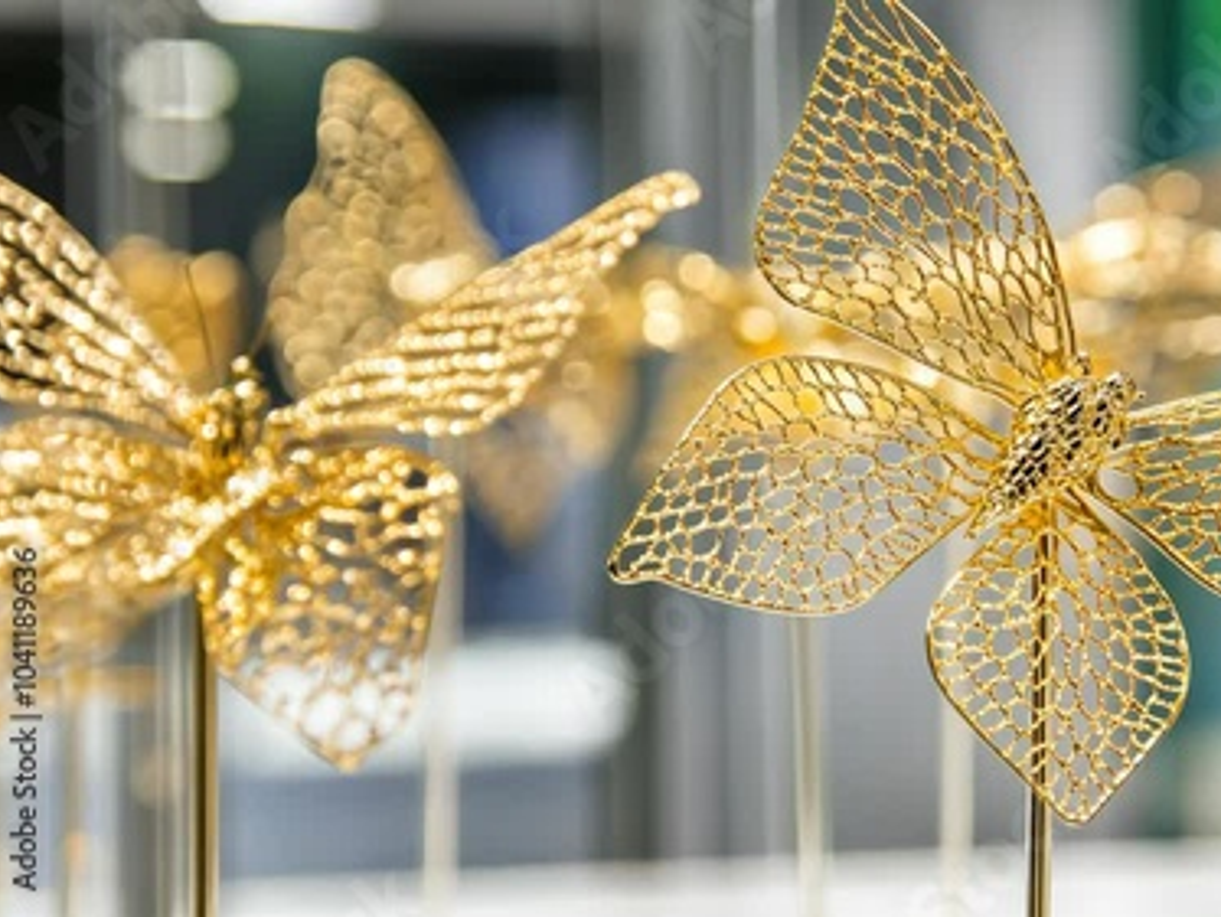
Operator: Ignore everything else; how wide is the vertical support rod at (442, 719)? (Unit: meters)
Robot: 0.004 m
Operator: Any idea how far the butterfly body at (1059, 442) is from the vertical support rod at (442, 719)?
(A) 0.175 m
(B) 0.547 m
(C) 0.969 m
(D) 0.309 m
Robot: A
